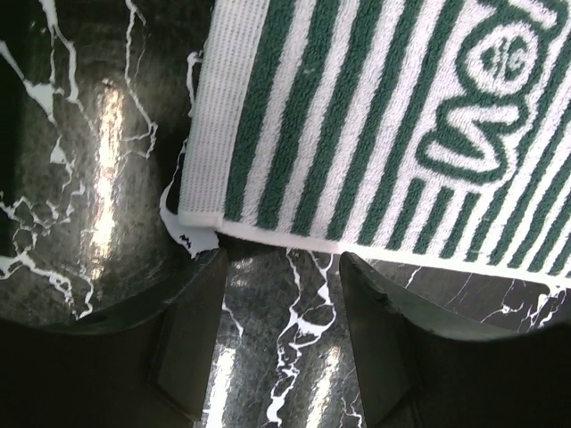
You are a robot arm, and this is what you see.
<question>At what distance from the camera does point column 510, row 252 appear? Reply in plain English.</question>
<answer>Point column 510, row 252 is at a depth of 0.192m.</answer>
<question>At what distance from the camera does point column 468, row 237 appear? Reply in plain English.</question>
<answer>Point column 468, row 237 is at a depth of 0.181m.</answer>
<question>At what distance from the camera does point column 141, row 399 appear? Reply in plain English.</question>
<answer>Point column 141, row 399 is at a depth of 0.069m.</answer>
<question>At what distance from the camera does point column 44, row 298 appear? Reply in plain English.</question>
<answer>Point column 44, row 298 is at a depth of 0.140m.</answer>
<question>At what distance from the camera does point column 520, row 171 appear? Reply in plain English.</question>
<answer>Point column 520, row 171 is at a depth of 0.174m.</answer>
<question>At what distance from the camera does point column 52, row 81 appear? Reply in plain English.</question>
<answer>Point column 52, row 81 is at a depth of 0.116m.</answer>
